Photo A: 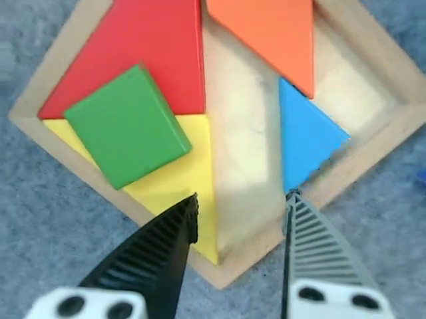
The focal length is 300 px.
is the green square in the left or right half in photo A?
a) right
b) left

b

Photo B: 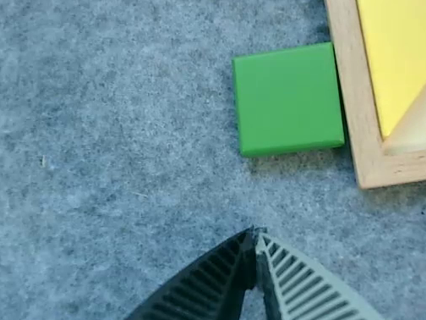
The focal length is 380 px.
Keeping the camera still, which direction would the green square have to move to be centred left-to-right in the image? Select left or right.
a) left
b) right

a

